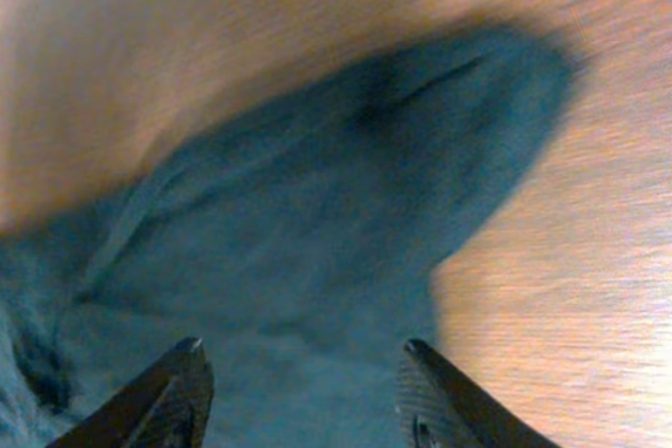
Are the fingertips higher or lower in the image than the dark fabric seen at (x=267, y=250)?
lower
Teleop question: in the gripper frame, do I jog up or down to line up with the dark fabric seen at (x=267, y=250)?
down
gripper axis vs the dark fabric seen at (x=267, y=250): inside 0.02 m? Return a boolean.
false
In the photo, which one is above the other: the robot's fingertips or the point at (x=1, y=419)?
the robot's fingertips
